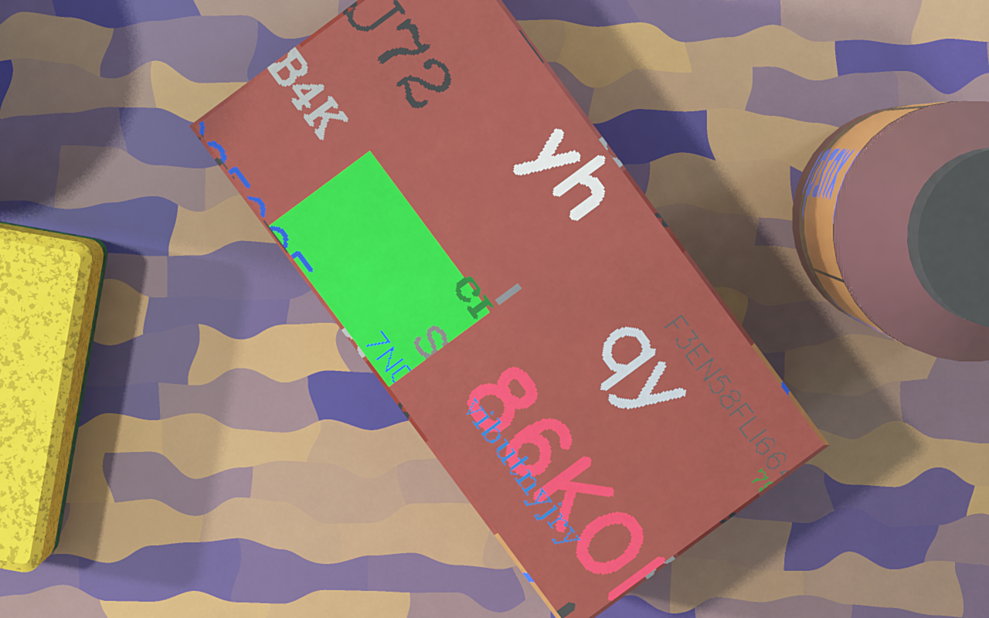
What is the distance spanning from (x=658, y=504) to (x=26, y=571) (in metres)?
0.134

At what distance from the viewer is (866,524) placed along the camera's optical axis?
0.620 m

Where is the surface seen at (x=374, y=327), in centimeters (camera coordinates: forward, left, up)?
(54.3, 2.2, -0.3)

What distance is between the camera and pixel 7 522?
59.2 centimetres

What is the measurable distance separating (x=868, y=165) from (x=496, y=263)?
69 millimetres

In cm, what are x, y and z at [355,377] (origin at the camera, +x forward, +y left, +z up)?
(61.8, 2.9, -1.4)

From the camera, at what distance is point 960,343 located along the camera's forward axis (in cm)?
52.2

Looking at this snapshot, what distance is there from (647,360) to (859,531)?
0.098 m

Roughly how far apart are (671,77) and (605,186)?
0.079 metres

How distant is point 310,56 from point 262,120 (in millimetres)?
14

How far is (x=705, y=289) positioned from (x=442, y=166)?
53 mm

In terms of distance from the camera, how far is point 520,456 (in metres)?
0.545

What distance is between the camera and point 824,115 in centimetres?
61.5

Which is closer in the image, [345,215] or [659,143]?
[345,215]

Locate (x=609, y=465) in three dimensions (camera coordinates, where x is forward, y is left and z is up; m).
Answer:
(0.545, -0.021, -0.029)

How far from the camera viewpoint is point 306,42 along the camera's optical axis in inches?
21.28

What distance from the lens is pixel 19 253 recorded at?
0.589 m

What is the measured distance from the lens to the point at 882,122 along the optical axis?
1.816 ft

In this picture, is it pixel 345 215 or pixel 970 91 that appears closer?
pixel 345 215

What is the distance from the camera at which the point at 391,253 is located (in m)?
0.542
